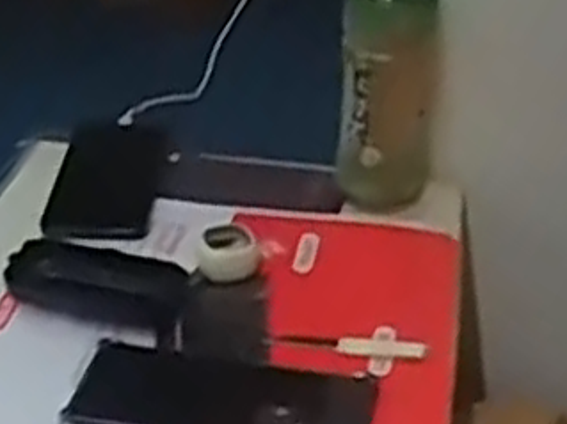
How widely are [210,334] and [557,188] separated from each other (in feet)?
1.028

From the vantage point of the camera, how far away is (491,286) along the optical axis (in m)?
1.021

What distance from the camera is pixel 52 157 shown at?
2.939 ft

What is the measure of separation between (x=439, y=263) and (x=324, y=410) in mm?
175

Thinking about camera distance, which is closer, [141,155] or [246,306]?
[246,306]

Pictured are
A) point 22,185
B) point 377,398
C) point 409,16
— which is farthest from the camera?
point 22,185

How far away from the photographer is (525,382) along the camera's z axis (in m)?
1.100

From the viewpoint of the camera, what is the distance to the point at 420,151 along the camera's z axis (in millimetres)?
839

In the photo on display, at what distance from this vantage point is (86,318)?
28.73 inches

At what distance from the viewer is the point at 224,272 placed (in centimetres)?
76.8

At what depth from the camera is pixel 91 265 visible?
75.0 cm

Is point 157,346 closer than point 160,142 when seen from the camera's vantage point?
Yes

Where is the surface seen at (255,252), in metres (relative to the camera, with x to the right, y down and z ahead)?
(-0.019, 0.027, 0.780)

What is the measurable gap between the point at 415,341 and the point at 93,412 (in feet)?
0.656

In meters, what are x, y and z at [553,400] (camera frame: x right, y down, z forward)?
(0.259, 0.181, 1.108)

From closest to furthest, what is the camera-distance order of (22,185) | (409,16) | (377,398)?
(377,398)
(409,16)
(22,185)

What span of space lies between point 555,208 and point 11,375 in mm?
433

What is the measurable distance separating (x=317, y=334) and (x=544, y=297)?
33.2 cm

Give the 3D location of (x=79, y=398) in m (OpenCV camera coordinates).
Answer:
(-0.114, 0.104, 0.656)

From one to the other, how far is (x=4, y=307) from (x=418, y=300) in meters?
0.262

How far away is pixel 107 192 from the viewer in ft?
2.868

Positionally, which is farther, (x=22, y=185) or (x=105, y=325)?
(x=22, y=185)

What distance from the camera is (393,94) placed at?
2.649ft
